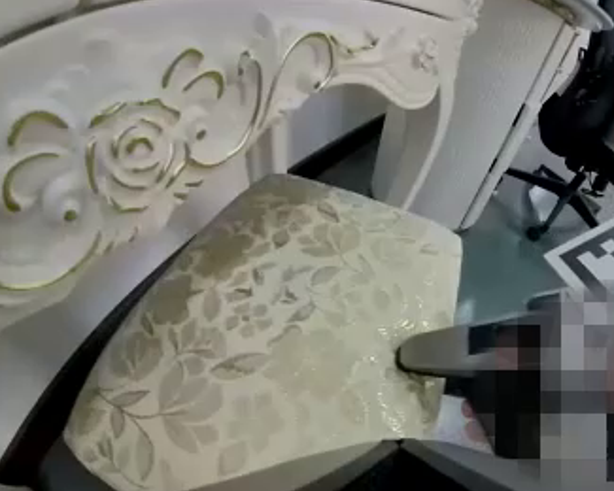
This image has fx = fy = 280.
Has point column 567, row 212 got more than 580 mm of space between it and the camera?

Yes.

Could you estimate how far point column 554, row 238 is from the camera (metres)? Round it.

~0.93 m.

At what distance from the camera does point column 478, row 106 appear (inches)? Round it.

~23 in.

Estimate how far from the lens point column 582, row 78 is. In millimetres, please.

~667 mm.

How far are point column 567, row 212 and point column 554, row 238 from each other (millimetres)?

~316 mm.

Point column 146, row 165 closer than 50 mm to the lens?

No.

